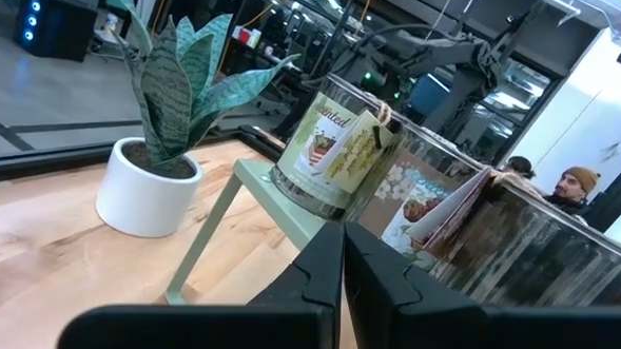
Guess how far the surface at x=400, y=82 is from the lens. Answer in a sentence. It's 0.56m away.
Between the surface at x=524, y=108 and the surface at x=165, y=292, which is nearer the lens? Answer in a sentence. The surface at x=165, y=292 is nearer.
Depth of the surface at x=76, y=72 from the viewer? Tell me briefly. 2.77m or so.
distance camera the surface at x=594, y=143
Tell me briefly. Roughly 3.39m.
